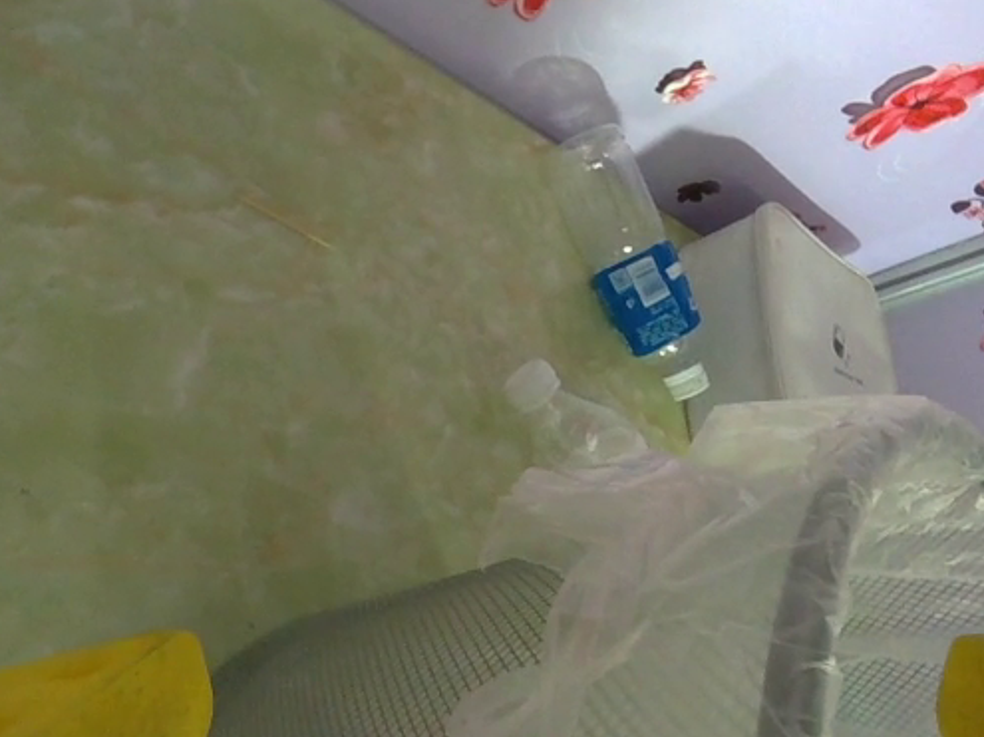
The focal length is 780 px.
the white cap @ (533, 384) lateral side relative to the gripper	Left
the white cap @ (533, 384) depth along approach from the fingertips	342mm
